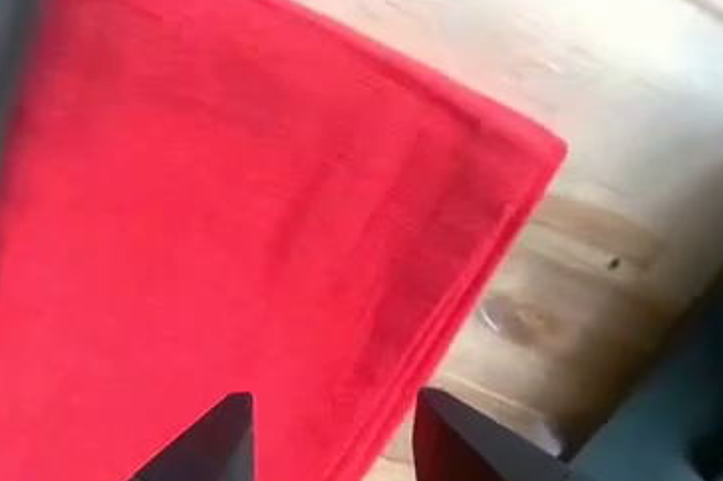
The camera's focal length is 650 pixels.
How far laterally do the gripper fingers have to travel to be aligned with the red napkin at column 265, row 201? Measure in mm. Left: 11 mm
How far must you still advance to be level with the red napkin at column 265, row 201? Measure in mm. Roughly 54 mm
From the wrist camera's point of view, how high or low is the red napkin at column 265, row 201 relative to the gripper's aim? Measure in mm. Up: 25 mm
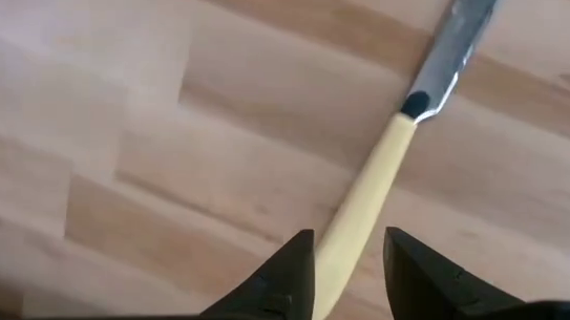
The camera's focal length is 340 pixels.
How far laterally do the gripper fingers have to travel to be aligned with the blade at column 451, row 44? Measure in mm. Right: 45 mm
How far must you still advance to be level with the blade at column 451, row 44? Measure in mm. Roughly 53 mm
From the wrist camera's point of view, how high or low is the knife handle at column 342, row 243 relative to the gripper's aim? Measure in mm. Down: 27 mm
